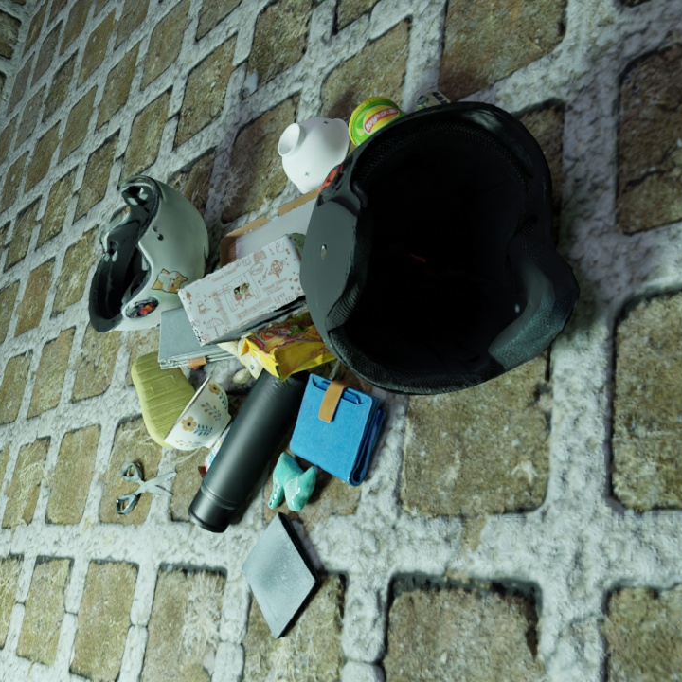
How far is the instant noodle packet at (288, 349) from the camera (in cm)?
106.6
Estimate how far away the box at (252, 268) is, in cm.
114.7
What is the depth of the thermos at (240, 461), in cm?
114.3
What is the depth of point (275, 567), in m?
1.031
